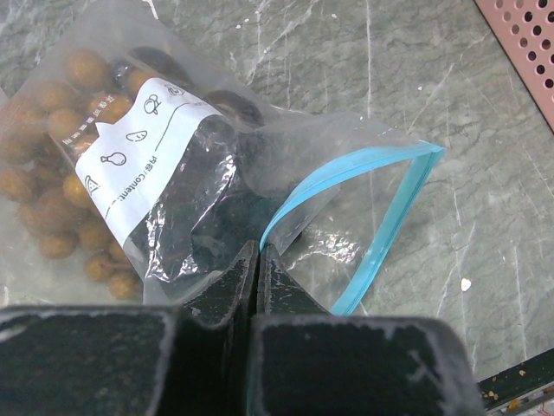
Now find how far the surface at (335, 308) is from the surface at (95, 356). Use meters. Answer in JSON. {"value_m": 0.245}
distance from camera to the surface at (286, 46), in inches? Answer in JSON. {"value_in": 12.3}
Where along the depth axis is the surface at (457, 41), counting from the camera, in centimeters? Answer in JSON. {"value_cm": 33.0}
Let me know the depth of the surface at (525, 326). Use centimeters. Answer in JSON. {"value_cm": 27.8}
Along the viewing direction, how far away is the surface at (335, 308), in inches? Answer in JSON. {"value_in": 10.3}
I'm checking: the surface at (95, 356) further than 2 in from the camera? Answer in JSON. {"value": false}
